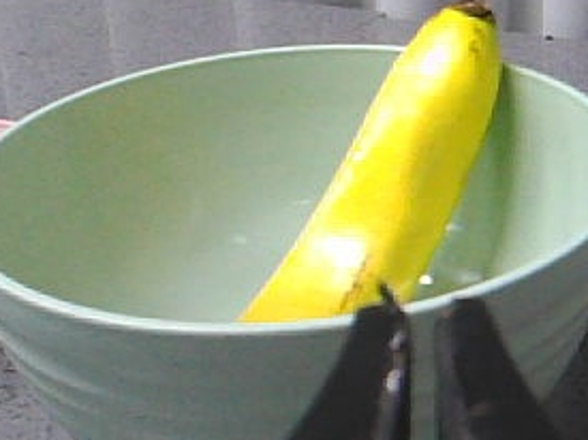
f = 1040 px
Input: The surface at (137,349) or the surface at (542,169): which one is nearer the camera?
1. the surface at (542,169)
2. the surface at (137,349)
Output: 2
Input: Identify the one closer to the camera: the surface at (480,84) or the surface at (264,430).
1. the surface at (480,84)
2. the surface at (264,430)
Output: 2
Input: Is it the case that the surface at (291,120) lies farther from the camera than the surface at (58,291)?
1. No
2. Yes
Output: 2
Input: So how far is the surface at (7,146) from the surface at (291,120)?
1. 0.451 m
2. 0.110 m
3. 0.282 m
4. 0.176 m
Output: 2
